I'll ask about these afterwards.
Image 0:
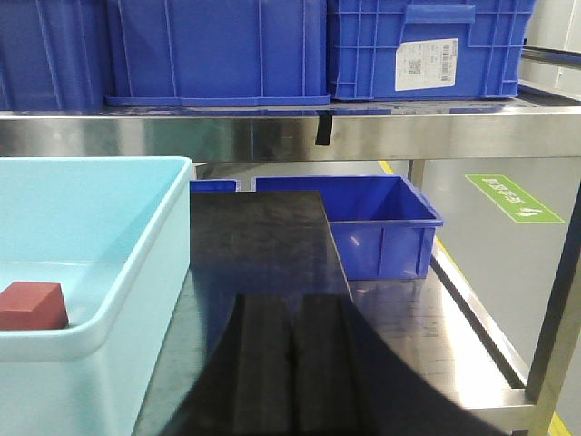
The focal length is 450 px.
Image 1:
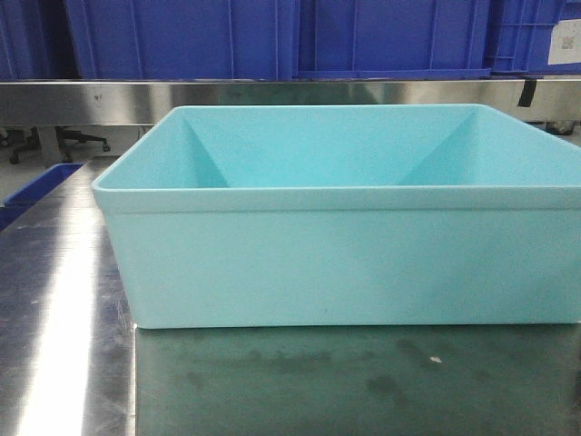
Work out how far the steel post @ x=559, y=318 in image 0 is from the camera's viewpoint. Around 71.0 cm
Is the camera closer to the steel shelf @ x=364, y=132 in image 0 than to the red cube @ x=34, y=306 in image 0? No
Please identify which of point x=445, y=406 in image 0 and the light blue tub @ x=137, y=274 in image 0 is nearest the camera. Point x=445, y=406 in image 0
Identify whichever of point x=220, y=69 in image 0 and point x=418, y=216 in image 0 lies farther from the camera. Point x=418, y=216 in image 0
